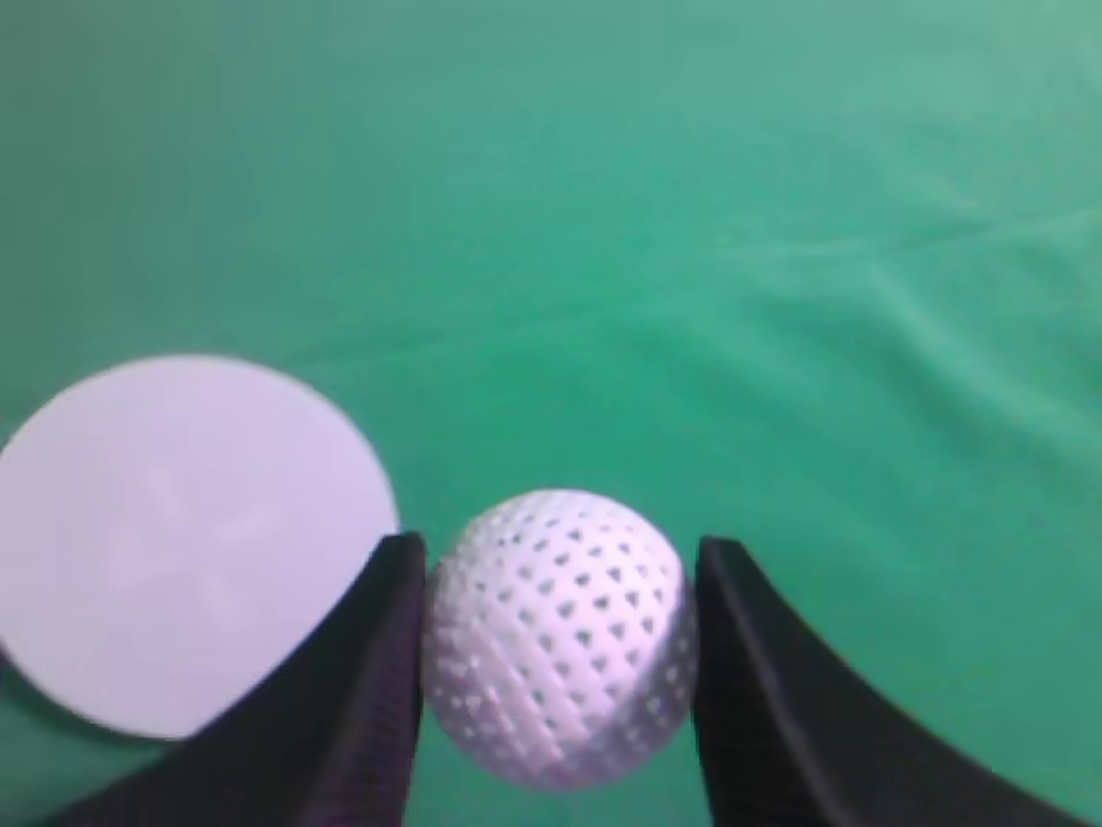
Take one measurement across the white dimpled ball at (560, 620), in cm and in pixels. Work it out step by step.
Physical size ≈ 3.6 cm
Endpoints: (560, 490), (560, 789)
Apparent size = 789 - 490 = 299 px
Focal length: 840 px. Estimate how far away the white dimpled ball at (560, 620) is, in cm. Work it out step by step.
Distance = focal length · physical size / apparent size = 840 · 3.6 / 299 = 10.1 cm
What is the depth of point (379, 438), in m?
0.261
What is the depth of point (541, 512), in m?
0.111
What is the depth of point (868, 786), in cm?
6.5
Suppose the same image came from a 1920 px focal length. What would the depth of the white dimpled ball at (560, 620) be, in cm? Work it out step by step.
Distance = focal length · physical size / apparent size = 1920 · 3.6 / 299 = 23.1 cm
